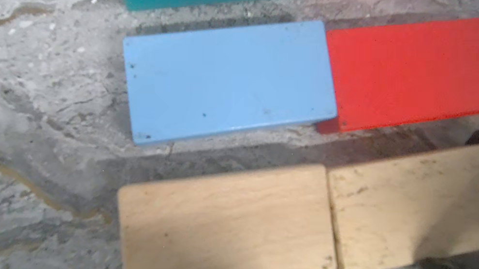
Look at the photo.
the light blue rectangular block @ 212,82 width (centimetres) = 3
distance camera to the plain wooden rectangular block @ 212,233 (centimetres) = 9
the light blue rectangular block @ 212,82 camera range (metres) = 0.09
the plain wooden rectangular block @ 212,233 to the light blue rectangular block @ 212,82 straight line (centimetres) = 4
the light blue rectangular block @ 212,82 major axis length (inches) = 2
